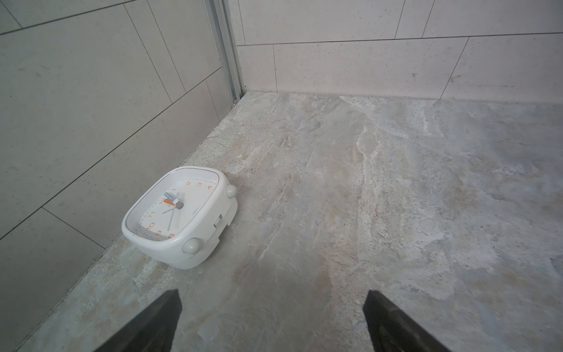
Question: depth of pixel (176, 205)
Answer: 19cm

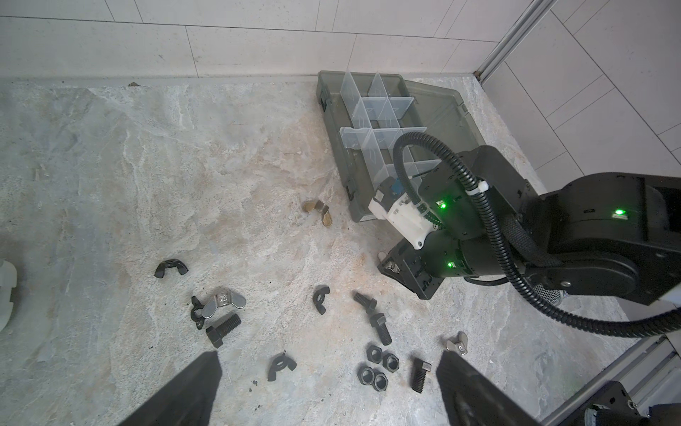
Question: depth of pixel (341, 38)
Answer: 51cm

